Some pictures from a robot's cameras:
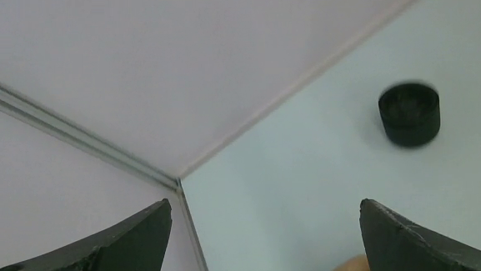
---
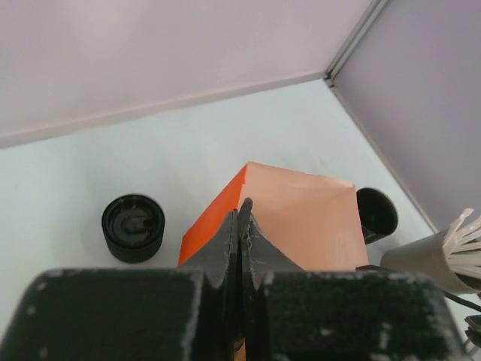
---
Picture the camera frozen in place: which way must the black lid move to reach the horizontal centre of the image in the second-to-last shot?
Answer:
left
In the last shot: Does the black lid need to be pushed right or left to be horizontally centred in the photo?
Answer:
right
